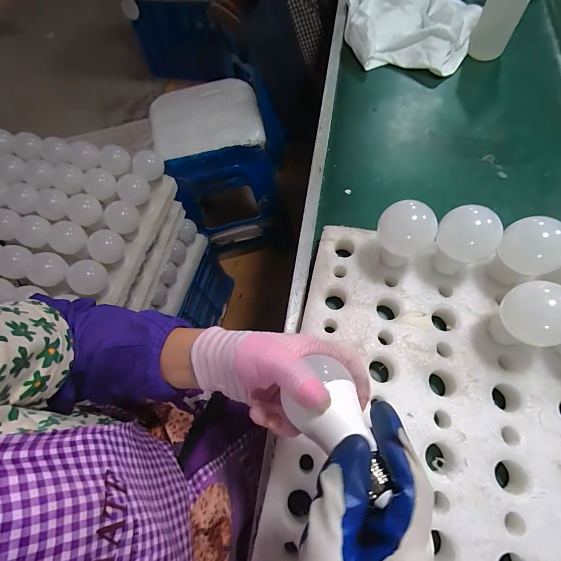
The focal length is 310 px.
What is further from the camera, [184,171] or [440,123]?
[184,171]

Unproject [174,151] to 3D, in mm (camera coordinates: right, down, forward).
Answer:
(-274, -333, 803)

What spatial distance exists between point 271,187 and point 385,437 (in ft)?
2.895

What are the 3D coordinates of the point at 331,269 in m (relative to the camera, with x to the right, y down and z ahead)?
(0.062, -0.013, 0.386)

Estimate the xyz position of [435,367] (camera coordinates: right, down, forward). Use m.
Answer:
(0.164, 0.092, 0.331)

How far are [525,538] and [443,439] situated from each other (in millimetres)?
90

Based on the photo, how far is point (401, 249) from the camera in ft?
1.100

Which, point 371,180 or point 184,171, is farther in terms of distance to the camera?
point 184,171

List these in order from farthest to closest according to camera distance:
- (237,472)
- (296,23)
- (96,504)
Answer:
(296,23), (237,472), (96,504)

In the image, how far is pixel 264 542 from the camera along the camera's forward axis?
280mm

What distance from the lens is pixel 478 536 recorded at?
0.880 feet

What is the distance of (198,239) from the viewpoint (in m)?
0.881

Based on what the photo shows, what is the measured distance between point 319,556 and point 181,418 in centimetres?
26.4

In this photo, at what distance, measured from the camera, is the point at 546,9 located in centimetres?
60.9

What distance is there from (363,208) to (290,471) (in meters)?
0.348

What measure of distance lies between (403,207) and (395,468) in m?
0.246

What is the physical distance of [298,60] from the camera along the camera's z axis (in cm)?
108.2

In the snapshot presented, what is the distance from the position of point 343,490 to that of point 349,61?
0.687 m

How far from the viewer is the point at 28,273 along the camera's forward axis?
0.522 metres

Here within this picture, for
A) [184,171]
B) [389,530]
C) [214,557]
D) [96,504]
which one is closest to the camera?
[389,530]

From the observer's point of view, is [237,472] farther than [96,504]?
Yes

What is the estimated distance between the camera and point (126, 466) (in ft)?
0.844

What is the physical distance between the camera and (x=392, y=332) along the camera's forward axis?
0.347m
